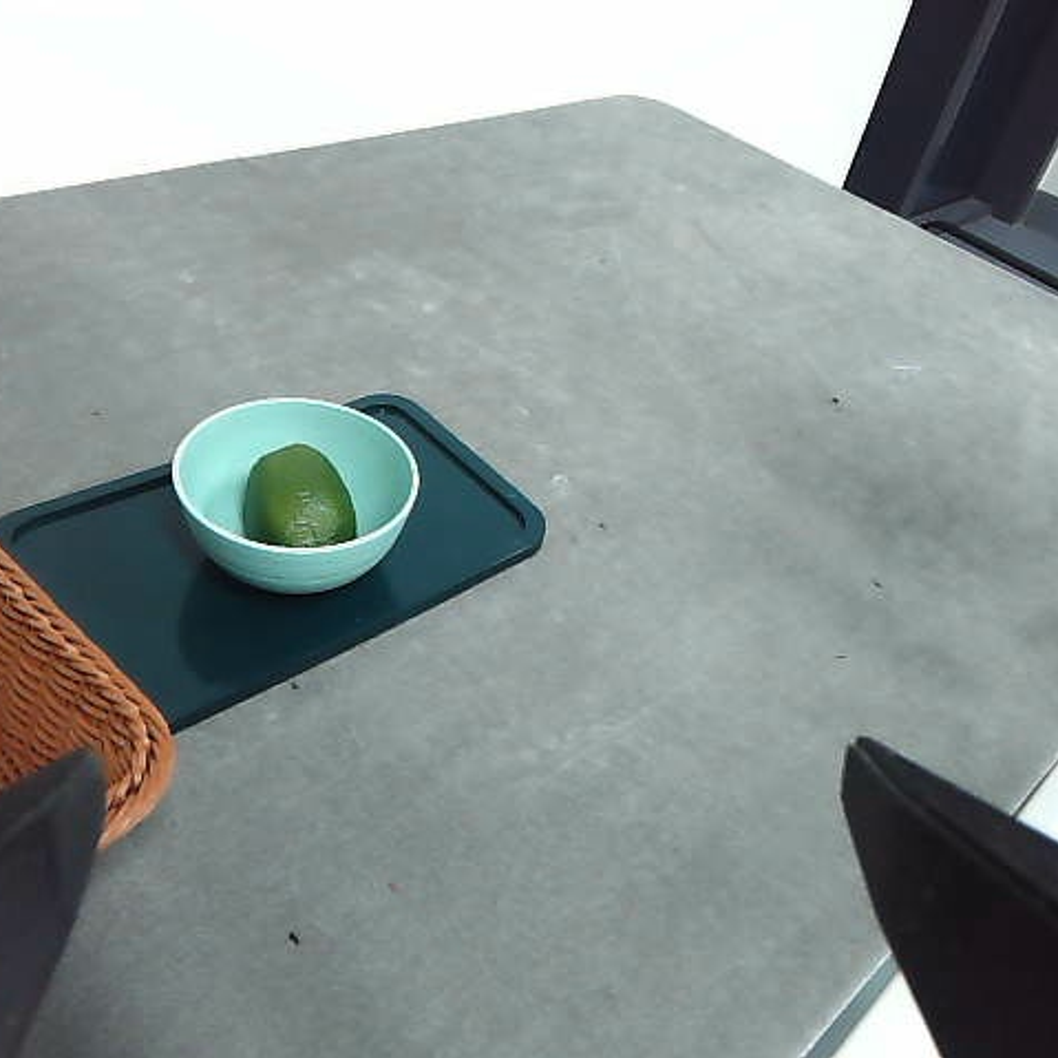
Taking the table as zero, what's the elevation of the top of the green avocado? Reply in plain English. Measured up from the table, the highest point of the green avocado is at 4.5 cm.
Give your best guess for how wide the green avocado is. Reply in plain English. The physical width of the green avocado comes out to 5.3 cm.
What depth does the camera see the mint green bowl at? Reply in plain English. In camera coordinates, the mint green bowl has a depth of 52.4 cm.
